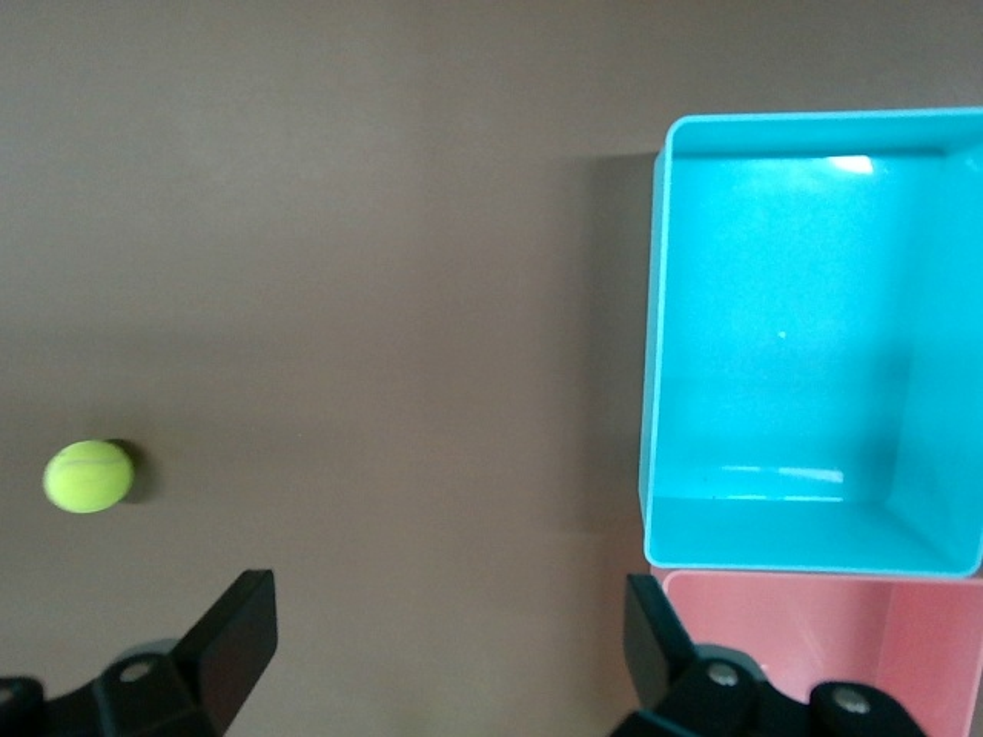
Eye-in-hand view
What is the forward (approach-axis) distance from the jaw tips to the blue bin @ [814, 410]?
341 millimetres
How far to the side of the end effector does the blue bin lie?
right 288 millimetres
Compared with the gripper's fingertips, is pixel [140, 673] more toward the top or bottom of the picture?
bottom
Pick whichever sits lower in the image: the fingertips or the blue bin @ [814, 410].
the fingertips
